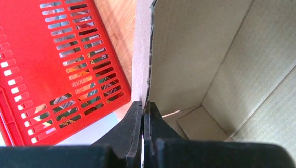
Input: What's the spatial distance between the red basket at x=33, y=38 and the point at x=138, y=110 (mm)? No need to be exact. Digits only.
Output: 355
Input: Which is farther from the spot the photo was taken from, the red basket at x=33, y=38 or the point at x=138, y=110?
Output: red basket at x=33, y=38
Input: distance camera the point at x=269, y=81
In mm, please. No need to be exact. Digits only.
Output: 201
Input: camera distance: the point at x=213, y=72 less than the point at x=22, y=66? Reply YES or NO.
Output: YES
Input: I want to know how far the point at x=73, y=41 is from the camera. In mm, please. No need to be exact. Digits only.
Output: 436
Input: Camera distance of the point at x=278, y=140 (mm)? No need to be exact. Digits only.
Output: 213
